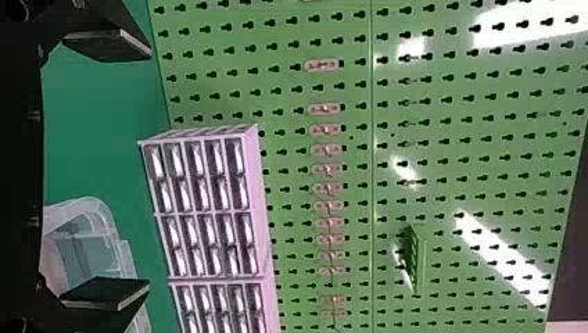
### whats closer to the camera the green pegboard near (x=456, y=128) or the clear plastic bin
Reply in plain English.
It's the clear plastic bin.

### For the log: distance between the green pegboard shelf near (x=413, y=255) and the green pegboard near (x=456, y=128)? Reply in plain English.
They're about 33.2 centimeters apart.

